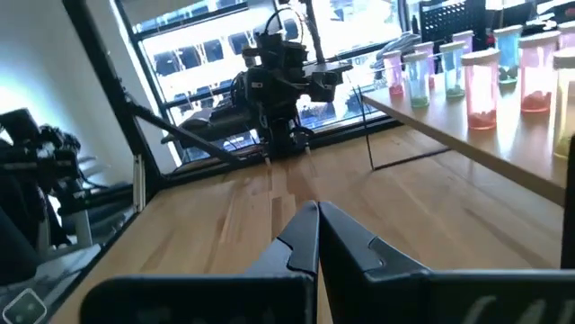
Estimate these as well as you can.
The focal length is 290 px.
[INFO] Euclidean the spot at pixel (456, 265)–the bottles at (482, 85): 19 centimeters
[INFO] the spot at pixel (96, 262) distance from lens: 50 centimeters
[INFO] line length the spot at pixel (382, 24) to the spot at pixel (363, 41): 27 centimeters
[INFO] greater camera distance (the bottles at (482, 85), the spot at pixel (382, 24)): The spot at pixel (382, 24)
